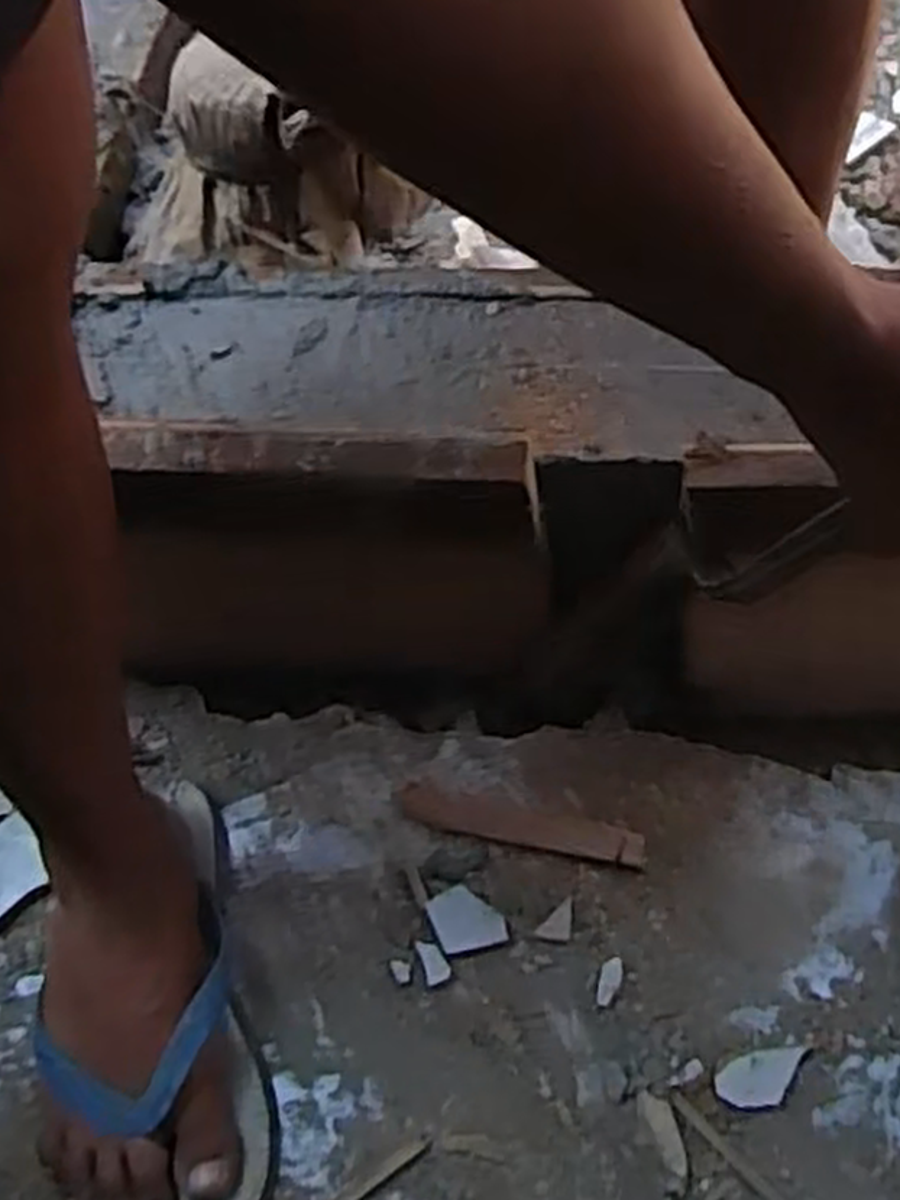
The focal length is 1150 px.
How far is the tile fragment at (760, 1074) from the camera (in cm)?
62.0
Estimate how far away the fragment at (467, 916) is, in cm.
66.6
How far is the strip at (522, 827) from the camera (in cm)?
69.8
